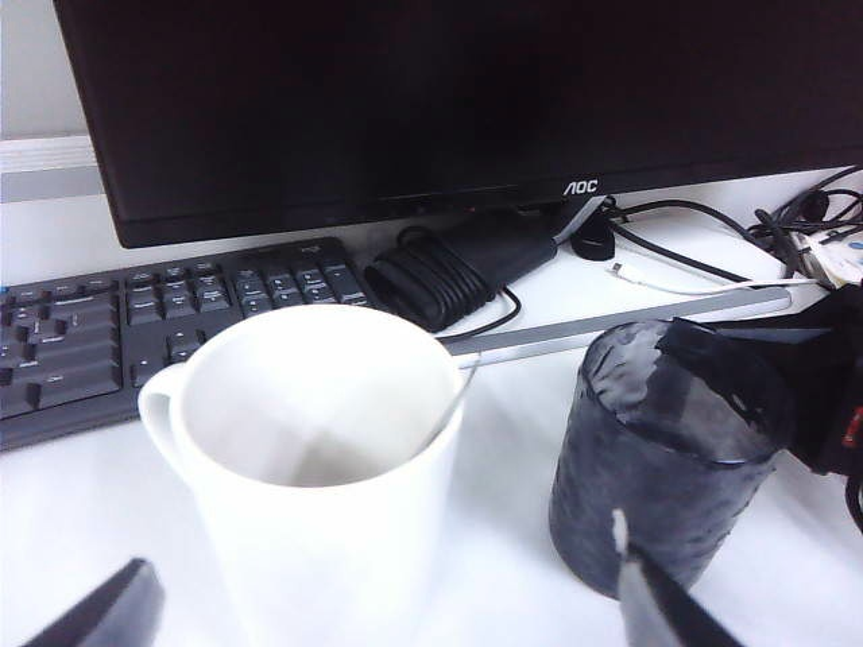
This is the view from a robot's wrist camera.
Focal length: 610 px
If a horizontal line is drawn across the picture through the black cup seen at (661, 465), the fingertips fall below it.
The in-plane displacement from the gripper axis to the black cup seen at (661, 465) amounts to 3.2 in to the right and 2.3 in down.
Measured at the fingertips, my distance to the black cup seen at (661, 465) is 5.3 in.
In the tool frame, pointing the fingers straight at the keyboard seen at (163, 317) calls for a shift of 6.3 in to the left and 3.8 in down.
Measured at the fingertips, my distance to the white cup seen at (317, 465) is 6.1 in.
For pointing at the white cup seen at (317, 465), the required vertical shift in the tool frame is down.
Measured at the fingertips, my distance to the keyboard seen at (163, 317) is 12.6 in.
